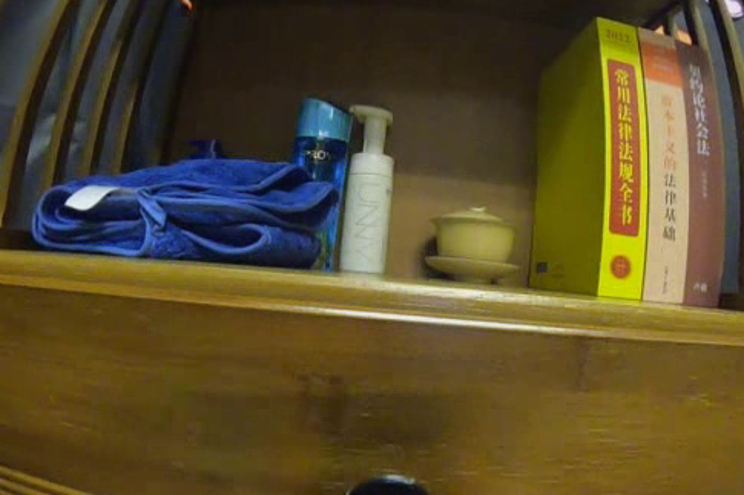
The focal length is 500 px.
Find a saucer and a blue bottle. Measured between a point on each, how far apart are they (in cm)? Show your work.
Saucer: pixel (473, 270), depth ≈ 45.0 cm
Blue bottle: pixel (324, 132), depth ≈ 45.1 cm
Difference across the image ≈ 20.7 cm
Depth difference = 45.1 - 45.0 = 0.1 cm
Straight-line distance = √(difference across the image² + depth difference²) = √(20.7² + 0.1²) = 20.7 cm
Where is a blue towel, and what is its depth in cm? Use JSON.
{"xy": [207, 209], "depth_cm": 26.3}
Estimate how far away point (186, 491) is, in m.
0.154
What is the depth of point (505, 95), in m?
0.528
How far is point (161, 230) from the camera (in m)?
0.260
